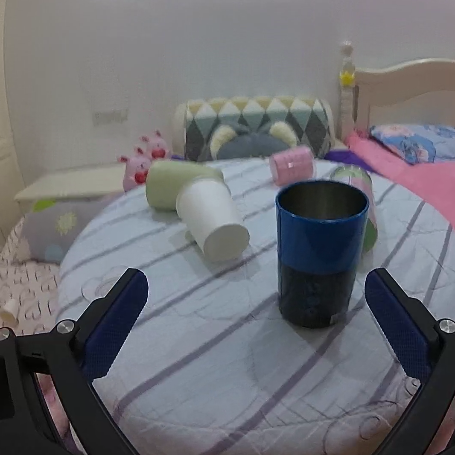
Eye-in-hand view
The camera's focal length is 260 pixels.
Suppose the patterned cushion at (304, 113) moved straight down the image without any sideways drift. Would it end up in the left half of the frame?
No.
Does a tool sliding straight from the small pink cup at (294, 165) to the white paper cup at (204, 203) move toward the image's right edge?
No.
To shift a digital zoom from framing the small pink cup at (294, 165) to framing the white paper cup at (204, 203), which horizontal direction must the view pan in the image, right or left?
Left.
Should someone behind the camera, looking the same way, grab the cream headboard at (392, 95) with their right or left hand to avoid reaching across their body?
Right.
